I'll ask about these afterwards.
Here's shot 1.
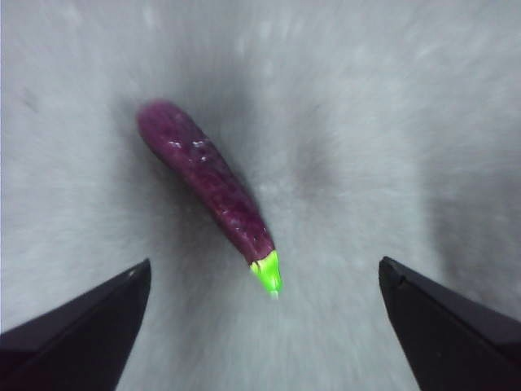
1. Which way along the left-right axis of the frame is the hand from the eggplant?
Right.
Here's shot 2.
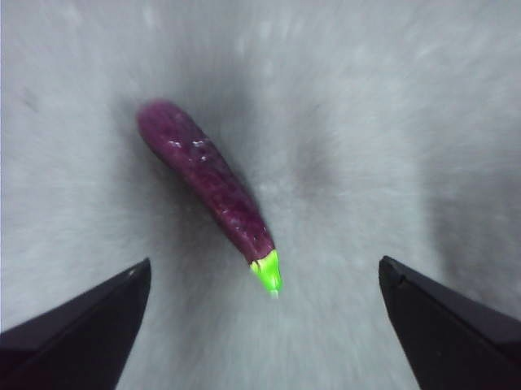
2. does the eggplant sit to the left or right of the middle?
Left.
